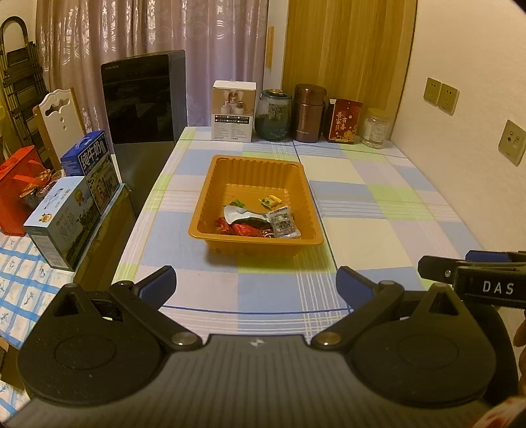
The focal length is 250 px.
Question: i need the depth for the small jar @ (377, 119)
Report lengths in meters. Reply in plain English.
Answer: Relative to the camera, the small jar @ (377, 119) sits at a depth of 0.790 meters.

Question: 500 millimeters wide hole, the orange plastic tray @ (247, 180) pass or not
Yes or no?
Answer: yes

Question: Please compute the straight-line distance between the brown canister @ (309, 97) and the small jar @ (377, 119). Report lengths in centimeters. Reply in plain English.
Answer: The segment joining the brown canister @ (309, 97) and the small jar @ (377, 119) has a length of 28.0 centimeters.

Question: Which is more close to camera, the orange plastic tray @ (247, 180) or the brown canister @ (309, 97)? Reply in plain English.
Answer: Of the orange plastic tray @ (247, 180) and the brown canister @ (309, 97), the one in front from the camera's view is the orange plastic tray.

